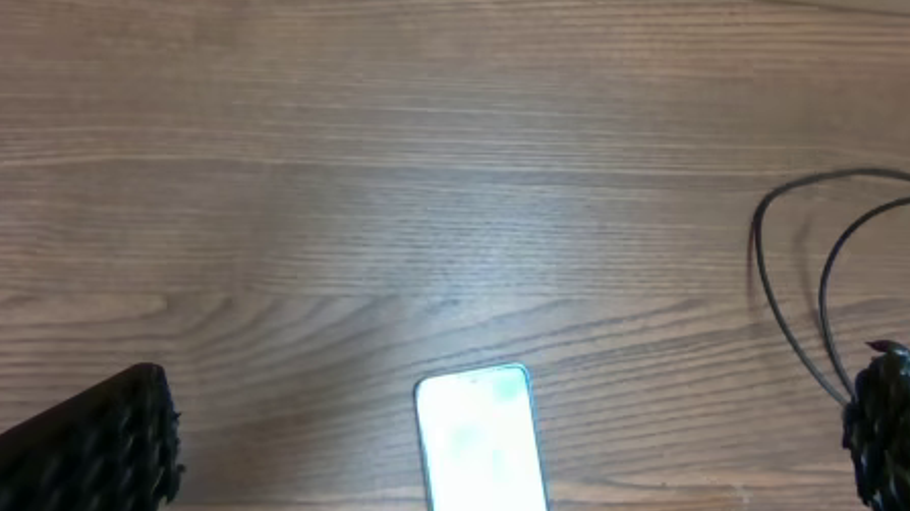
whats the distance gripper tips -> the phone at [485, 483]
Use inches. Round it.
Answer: 15
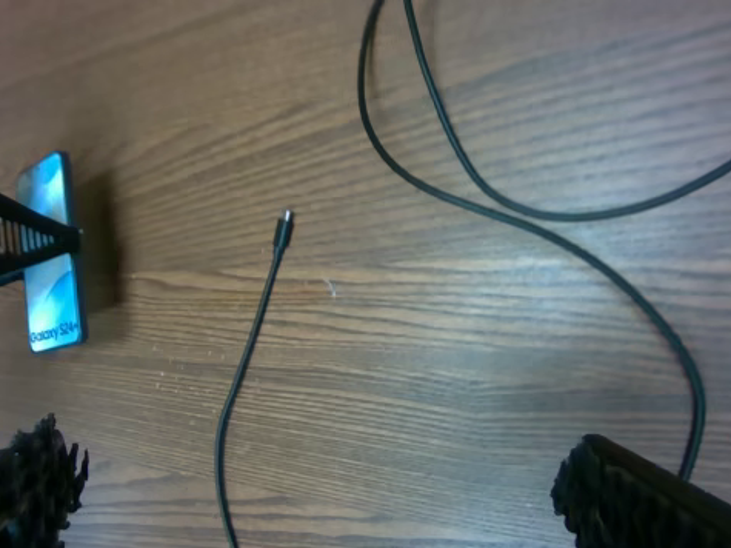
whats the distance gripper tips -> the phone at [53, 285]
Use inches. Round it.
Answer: 15
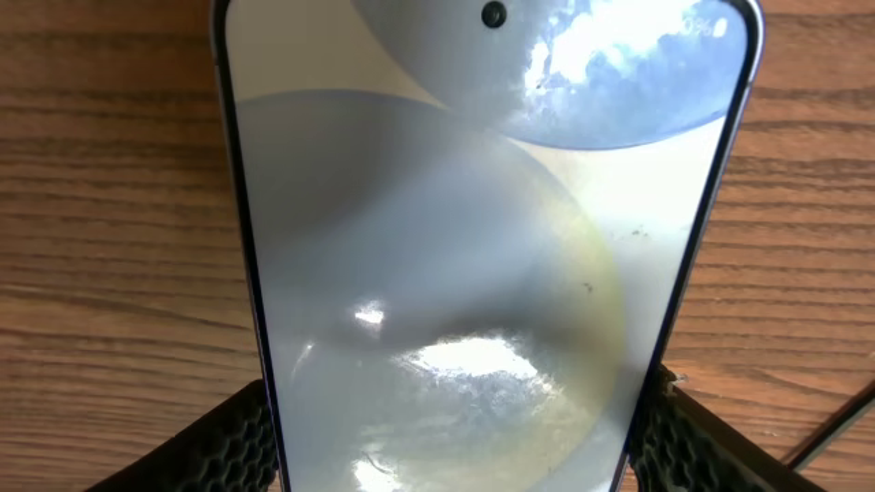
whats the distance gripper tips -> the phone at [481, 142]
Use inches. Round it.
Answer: 2
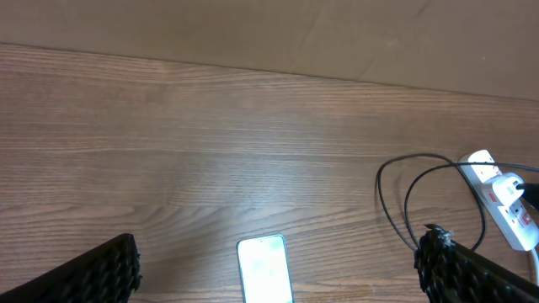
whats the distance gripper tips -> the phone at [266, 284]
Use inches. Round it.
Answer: 15
